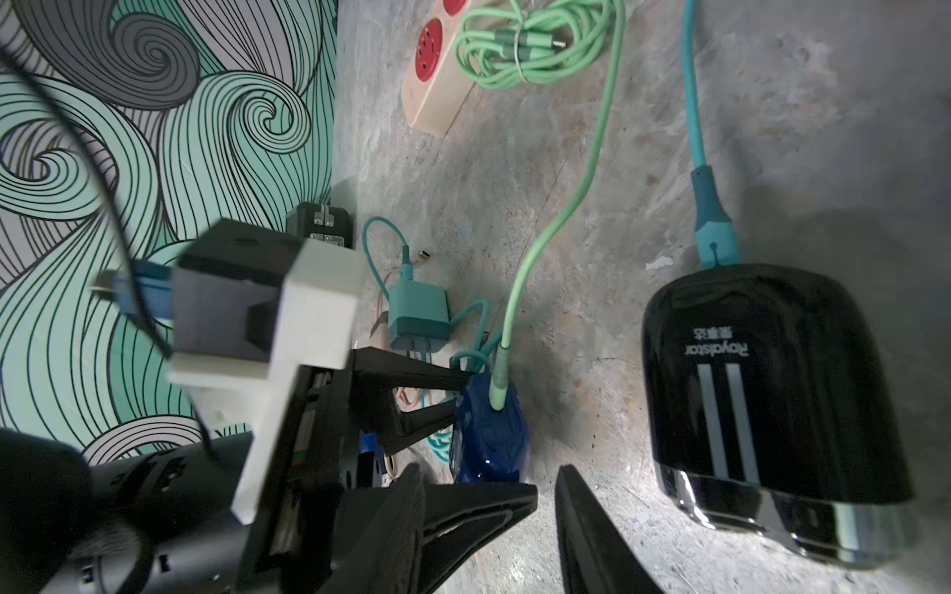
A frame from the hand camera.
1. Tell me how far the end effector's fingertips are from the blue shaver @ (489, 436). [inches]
I estimate 2.0 in.
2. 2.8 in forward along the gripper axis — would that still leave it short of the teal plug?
No
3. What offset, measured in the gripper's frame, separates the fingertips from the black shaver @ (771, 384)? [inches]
2.9 in to the right, 1.2 in up and 0.2 in forward.
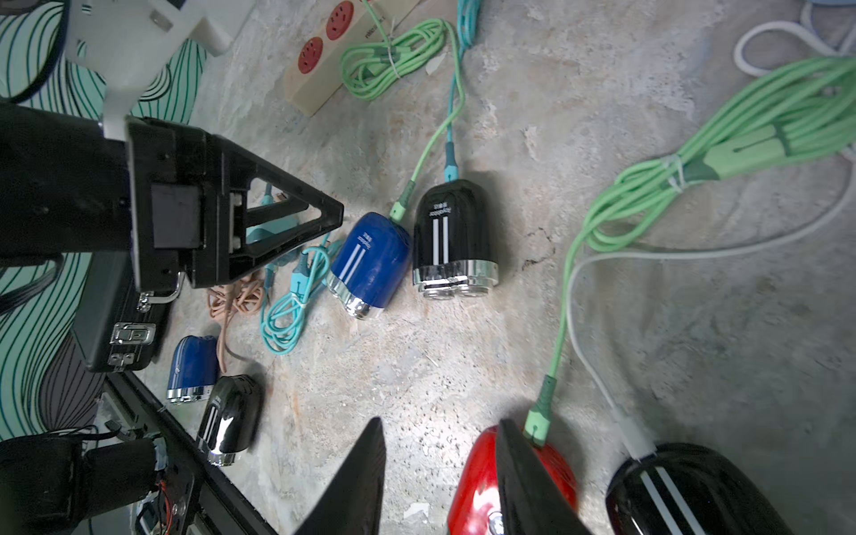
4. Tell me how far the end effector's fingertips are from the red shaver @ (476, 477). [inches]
I estimate 3.2 in.
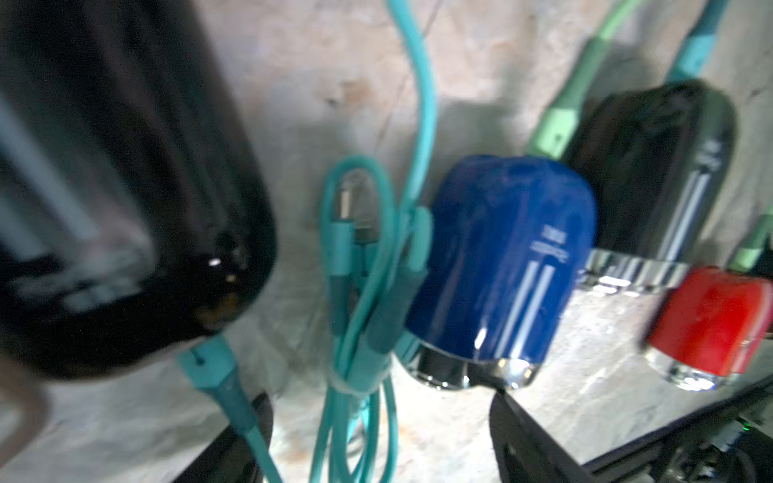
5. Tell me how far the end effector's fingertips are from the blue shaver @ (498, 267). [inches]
I estimate 2.3 in.
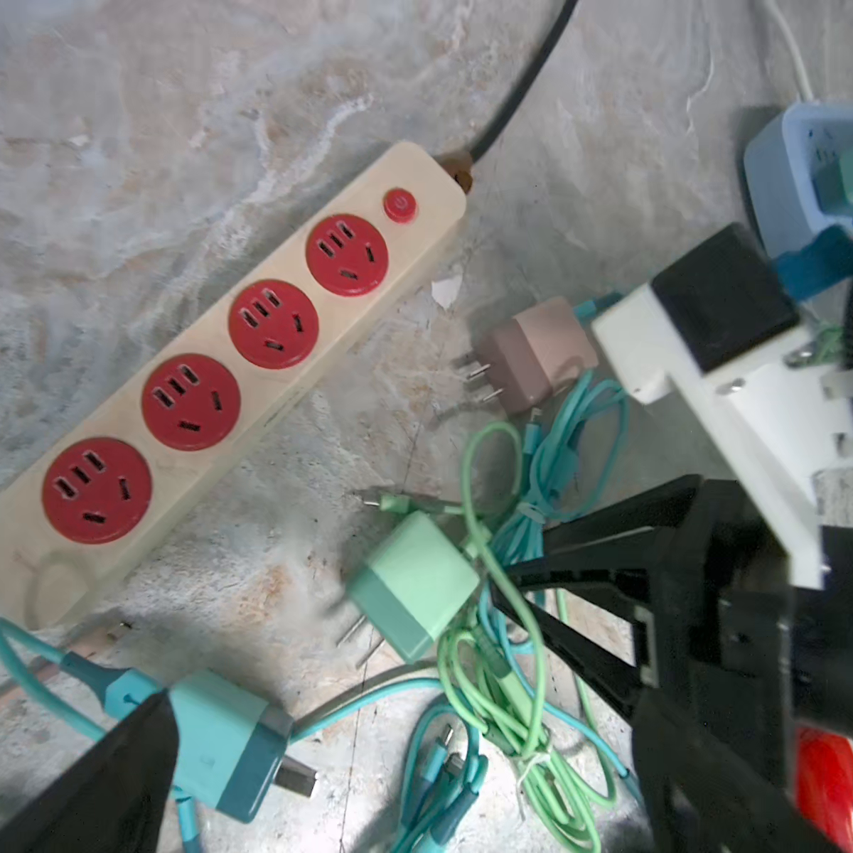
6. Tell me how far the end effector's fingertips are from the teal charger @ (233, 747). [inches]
I estimate 4.0 in.
